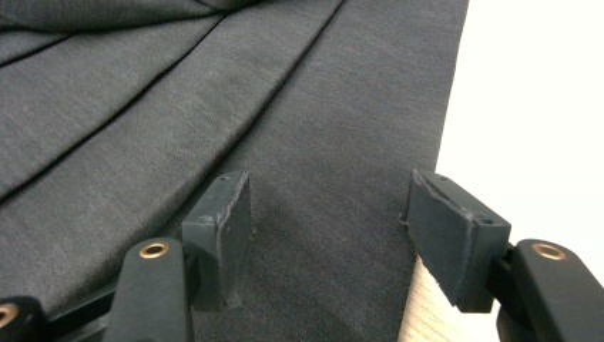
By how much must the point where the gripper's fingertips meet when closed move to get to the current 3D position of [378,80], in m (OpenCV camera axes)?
(0.025, -0.046, 0.023)

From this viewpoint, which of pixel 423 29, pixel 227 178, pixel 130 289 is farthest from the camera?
pixel 423 29

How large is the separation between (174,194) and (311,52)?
0.094m

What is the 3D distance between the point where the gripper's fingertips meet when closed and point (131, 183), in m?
0.073

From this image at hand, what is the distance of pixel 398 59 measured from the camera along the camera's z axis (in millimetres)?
142

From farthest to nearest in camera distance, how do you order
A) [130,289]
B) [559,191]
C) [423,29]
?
[423,29], [559,191], [130,289]

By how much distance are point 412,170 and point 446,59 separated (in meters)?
0.071

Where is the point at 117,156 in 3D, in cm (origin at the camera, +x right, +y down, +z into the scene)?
(-7.4, -0.6, 12.4)

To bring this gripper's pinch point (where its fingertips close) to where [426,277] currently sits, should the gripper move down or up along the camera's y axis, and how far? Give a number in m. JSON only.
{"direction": "down", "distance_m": 0.027}

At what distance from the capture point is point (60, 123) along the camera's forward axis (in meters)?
0.135

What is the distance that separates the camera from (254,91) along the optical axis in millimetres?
131

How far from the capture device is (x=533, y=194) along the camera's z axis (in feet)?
0.366

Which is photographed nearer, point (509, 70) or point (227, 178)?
point (227, 178)

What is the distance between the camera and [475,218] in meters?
0.064

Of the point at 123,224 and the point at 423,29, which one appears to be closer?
the point at 123,224

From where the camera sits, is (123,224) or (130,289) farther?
(123,224)

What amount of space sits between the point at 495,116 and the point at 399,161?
0.059 metres

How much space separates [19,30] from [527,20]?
26.4cm

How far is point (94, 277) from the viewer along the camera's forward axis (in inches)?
3.47

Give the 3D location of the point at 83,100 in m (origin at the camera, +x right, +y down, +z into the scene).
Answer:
(-0.100, -0.032, 0.141)

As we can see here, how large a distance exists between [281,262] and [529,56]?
14.7 cm

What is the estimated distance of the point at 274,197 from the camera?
9.8cm

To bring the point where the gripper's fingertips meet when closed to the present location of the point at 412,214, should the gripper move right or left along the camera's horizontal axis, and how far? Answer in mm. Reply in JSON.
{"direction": "right", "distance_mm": 23}

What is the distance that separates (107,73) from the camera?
0.487 ft

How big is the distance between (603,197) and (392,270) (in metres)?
0.083

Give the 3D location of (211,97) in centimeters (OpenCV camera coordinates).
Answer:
(-3.8, -3.1, 13.3)

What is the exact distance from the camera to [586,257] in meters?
0.101
